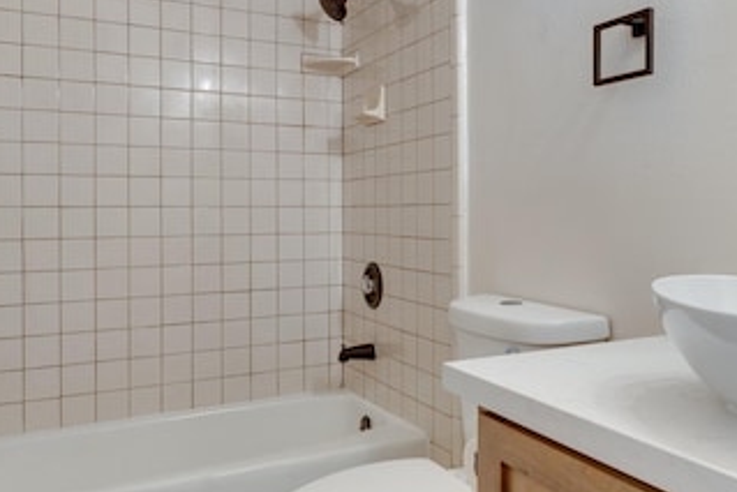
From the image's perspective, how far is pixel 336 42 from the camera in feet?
9.03

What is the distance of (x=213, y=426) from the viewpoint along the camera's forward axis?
255cm

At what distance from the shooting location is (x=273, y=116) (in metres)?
2.67

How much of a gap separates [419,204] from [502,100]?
1.71ft

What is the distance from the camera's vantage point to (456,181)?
1.94 m

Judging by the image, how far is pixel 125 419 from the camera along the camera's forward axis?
2.50 meters

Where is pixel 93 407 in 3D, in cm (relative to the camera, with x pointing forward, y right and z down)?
(246, -96, 57)

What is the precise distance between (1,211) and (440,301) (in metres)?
1.52

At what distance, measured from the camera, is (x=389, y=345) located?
242 cm

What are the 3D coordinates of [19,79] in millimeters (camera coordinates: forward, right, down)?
(2331, -1180, -576)

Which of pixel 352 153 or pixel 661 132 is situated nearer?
pixel 661 132

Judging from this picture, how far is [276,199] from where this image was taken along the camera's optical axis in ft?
8.82

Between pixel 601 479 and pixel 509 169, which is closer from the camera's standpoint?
pixel 601 479

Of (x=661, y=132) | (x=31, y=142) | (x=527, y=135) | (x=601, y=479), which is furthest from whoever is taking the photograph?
(x=31, y=142)

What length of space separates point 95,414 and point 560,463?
2126 millimetres

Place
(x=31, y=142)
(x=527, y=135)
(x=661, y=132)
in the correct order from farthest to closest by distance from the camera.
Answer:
(x=31, y=142) → (x=527, y=135) → (x=661, y=132)

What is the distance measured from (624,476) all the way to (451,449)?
1.43m

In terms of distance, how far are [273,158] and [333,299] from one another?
64 cm

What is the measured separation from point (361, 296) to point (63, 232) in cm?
109

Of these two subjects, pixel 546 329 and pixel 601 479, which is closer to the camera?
pixel 601 479

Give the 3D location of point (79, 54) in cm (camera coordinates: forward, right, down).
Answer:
(239, -101, -69)

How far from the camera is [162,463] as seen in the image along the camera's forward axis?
8.15 feet

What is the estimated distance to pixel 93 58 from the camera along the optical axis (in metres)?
2.41
